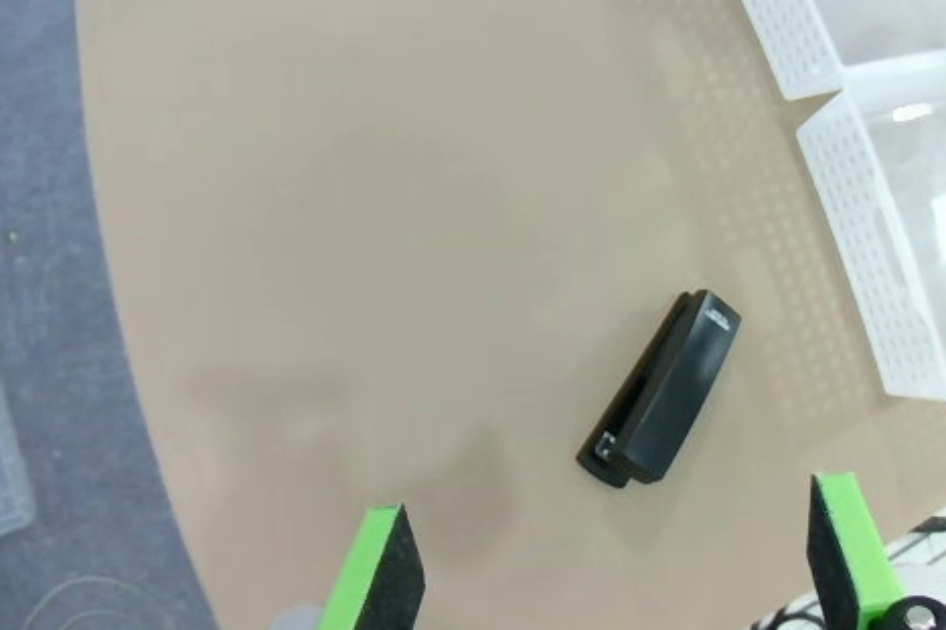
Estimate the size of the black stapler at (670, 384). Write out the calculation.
Physical size ≈ 11.9 cm
Edge pixels: (609, 483), (722, 303)
Apparent size = √((722 − 609)² + (483 − 303)²) = 213 px
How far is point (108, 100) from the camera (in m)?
0.366
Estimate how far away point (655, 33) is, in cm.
46.0
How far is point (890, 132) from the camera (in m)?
0.498
